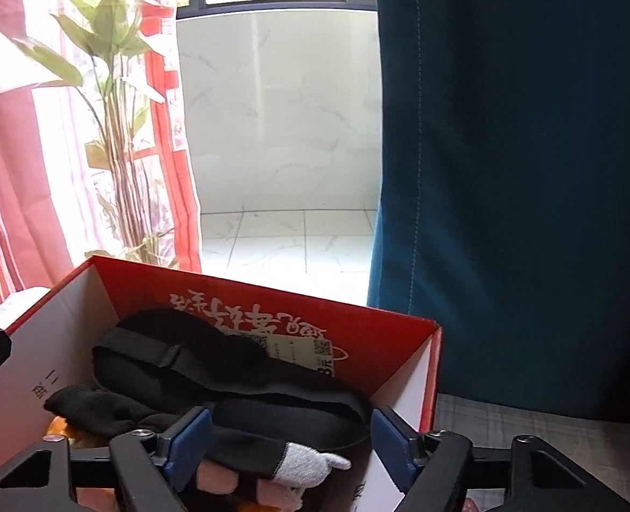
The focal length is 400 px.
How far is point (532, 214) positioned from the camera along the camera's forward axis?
26.8 centimetres

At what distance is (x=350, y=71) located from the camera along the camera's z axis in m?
1.696

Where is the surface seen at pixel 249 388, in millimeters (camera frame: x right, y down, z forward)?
(-44, 89, 260)

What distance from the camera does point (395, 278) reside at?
0.356 meters

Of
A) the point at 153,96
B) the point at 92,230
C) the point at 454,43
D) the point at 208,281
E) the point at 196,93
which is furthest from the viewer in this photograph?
the point at 196,93

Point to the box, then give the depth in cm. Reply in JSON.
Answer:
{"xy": [396, 331], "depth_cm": 26.5}

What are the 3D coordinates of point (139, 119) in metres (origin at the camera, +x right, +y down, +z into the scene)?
(-0.348, -0.290, 0.735)

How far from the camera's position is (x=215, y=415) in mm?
238

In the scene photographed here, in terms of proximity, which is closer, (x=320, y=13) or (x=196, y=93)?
(x=320, y=13)

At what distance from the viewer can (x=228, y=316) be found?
30.7 cm

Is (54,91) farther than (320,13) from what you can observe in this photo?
No

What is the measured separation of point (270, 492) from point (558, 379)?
0.953ft

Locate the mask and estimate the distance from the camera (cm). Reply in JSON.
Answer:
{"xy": [181, 358], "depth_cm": 27.2}

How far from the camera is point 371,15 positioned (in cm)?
158.1

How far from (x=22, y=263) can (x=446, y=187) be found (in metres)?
0.623

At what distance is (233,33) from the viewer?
5.227 ft

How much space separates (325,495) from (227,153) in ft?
5.945

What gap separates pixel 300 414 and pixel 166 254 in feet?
2.458

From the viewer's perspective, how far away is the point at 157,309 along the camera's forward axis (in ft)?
1.050
